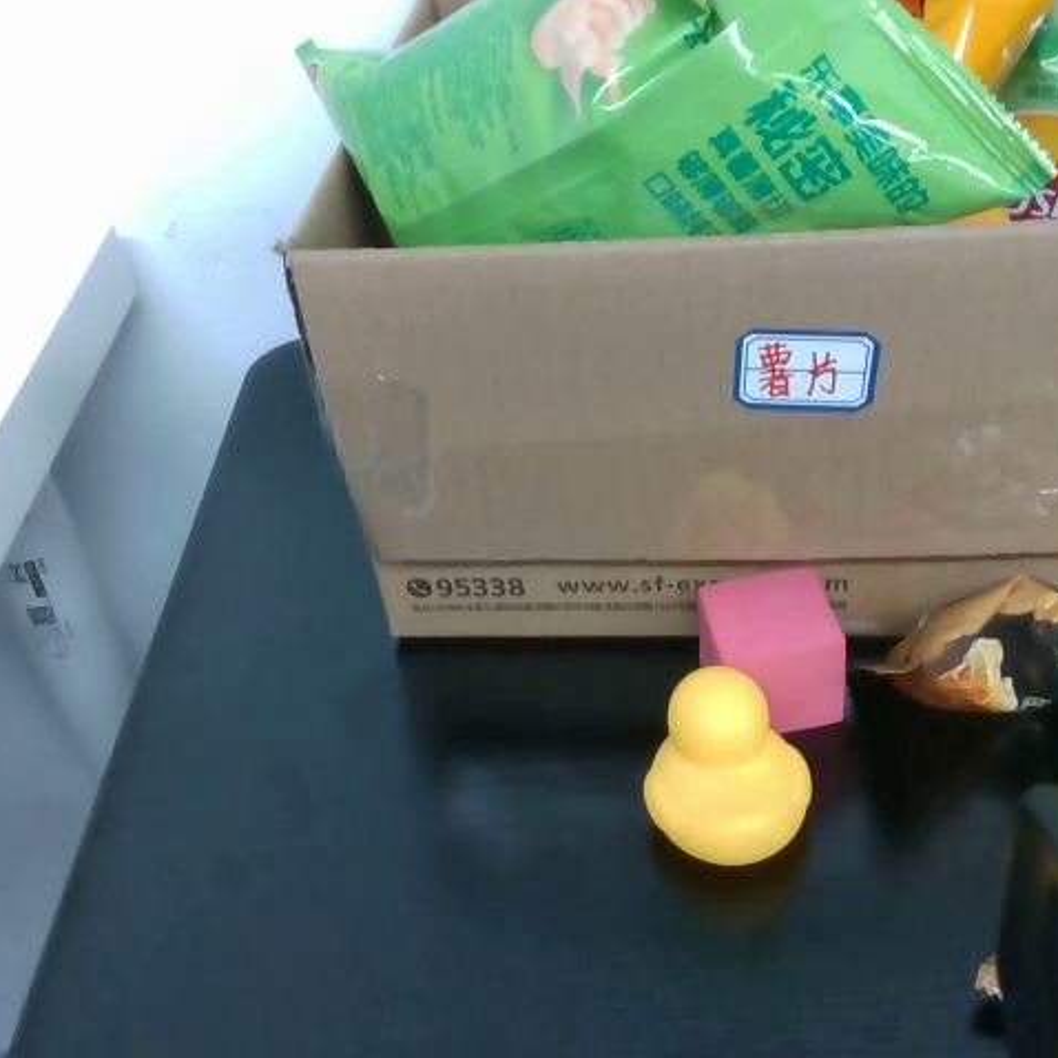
With the camera at the origin and axes x right, y down, z forward, what are the coordinates of the duck in metres? -> (0.038, 0.062, 0.368)
